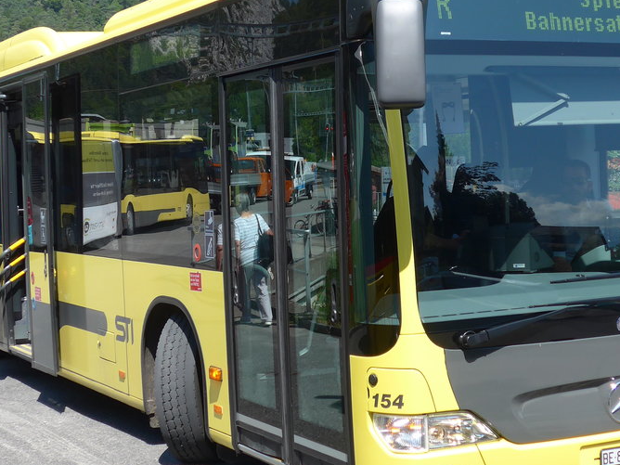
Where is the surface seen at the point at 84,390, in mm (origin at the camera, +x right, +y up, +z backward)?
(-2104, -1473, -10670)

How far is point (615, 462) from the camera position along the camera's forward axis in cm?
552

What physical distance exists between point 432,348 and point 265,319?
1.32m

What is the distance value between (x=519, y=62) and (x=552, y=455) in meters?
1.90

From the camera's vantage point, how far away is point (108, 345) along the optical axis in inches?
329

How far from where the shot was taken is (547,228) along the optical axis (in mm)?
5360

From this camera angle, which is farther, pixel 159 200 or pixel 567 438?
pixel 159 200

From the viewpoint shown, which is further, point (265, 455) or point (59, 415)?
point (59, 415)

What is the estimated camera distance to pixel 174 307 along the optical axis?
7348 millimetres

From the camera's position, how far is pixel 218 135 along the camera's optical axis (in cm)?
662

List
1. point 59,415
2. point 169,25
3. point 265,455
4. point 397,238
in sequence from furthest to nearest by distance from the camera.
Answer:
1. point 59,415
2. point 169,25
3. point 265,455
4. point 397,238

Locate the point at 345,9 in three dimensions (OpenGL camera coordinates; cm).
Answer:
(17, 106, -530)

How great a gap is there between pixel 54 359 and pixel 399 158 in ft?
16.9

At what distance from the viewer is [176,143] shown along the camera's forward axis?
7.17 m

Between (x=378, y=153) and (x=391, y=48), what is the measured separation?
2.00 feet

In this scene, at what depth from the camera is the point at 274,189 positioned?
237 inches

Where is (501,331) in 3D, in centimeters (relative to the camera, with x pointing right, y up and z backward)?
(89, -46, -518)

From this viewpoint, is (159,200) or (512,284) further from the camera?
(159,200)

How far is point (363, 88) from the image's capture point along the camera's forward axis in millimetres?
5200

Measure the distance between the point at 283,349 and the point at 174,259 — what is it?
4.96 ft

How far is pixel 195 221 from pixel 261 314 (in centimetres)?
96

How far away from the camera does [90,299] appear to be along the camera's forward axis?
340 inches

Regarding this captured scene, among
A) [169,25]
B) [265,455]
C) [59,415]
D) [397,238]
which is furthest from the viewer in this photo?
[59,415]
